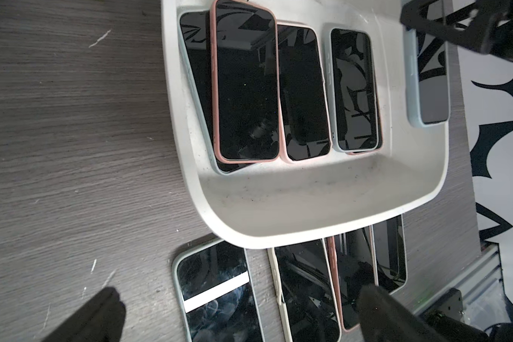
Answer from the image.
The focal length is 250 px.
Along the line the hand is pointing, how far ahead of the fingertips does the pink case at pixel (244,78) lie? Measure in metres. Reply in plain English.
In the pointing direction, the distance still to close between the jaws and the pink case at pixel (244,78) is 0.19 m.
